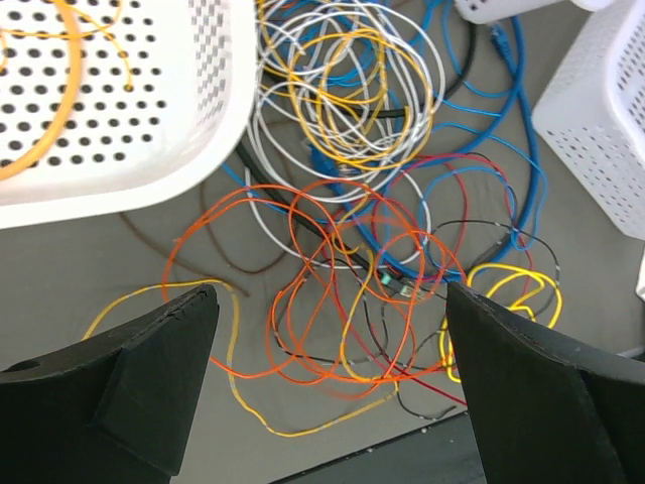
### How far is pixel (479, 80) from where the picture was taken in mm? Tell me briefly.
Approximately 362 millimetres.

### How far from the camera would you say pixel (373, 57) is in mm? Answer in a sentence.
That's 310 millimetres.

### How much more remote from the camera is pixel (538, 57) than pixel (260, 84) in mm? Tell me briefly.
By about 112 millimetres.

### How long would a straight line from pixel (281, 243) to pixel (538, 57) be in mm? Tell me briefly.
322 millimetres or so.

### How far is it from pixel (260, 84) over to pixel (271, 350) in mm? Tell me briefly.
193 millimetres

### From where this photo was taken, how far away is pixel (271, 350) in mm? Tell me briefly.
292 millimetres, roughly.

### Distance of pixel (281, 243) from the lens in mm? Answer in a sentence.
Its depth is about 294 millimetres.

